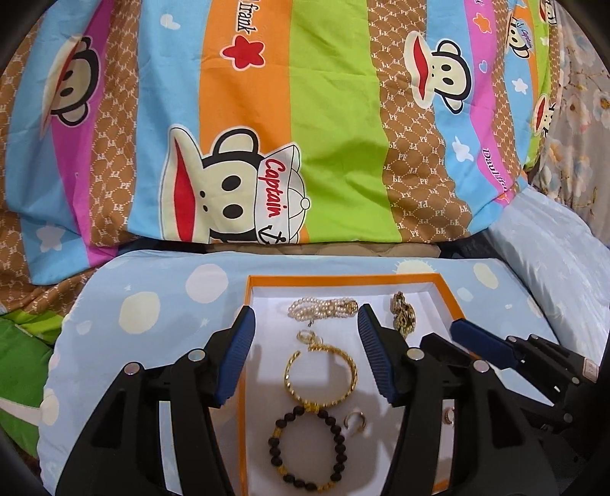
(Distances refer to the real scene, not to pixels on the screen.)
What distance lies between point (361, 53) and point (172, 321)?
47.6 centimetres

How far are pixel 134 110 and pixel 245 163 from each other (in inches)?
8.37

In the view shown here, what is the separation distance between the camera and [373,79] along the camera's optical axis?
305 mm

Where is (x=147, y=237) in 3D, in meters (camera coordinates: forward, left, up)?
(0.291, 0.233, 0.015)

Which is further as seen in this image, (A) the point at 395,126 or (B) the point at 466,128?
(B) the point at 466,128

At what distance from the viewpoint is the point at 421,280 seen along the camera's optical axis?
0.778 feet

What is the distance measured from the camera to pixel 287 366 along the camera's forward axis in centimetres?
17.1

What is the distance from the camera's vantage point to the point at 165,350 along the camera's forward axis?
167mm

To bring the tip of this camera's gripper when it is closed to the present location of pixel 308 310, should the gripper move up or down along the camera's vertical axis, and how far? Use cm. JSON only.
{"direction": "down", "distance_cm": 2.3}

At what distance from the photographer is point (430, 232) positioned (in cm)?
36.0

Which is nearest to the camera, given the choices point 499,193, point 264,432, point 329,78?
point 264,432

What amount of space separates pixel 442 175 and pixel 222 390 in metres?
0.448

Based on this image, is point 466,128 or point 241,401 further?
point 466,128

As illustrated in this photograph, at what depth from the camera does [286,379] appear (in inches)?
6.39

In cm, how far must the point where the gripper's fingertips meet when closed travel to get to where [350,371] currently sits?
9.1

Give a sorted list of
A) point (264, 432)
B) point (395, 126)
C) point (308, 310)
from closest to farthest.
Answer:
point (264, 432) → point (308, 310) → point (395, 126)

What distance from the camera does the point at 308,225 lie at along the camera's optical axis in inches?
12.95

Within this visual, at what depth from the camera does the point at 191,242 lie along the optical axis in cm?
30.1

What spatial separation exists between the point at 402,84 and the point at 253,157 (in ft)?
0.985

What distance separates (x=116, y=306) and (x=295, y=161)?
0.293m

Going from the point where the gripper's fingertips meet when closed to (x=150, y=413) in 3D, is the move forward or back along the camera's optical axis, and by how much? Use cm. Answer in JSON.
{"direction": "back", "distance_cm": 7.9}

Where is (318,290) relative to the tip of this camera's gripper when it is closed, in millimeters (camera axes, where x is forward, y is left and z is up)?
(93, -13, -6)

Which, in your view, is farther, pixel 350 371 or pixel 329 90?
pixel 329 90

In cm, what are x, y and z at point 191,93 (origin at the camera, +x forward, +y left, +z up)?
(23.6, 15.0, 20.6)

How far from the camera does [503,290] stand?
0.837 ft

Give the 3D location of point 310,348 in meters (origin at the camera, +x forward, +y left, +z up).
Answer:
(0.188, -0.005, -0.086)

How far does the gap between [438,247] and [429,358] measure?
0.379 metres
